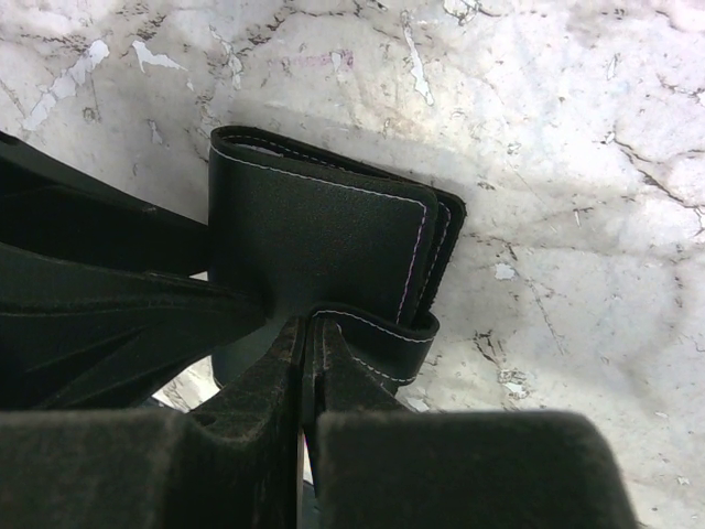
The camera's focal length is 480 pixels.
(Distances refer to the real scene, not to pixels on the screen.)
Operator: For the log: distance between point <299, 378> and point <307, 151>?
Robot: 76 millimeters
Operator: How far does the camera sit from the holder @ <327, 231>?
Robot: 140 millimeters
Operator: Compared with point <299, 378>, is point <585, 291> farther from the camera? (yes/no)
Robot: yes
Operator: How far does the camera sit from point <595, 191>?
Robot: 125 millimeters
Operator: I need to know which is nearer the camera, point <627, 214> or point <255, 420>.
Robot: point <255, 420>
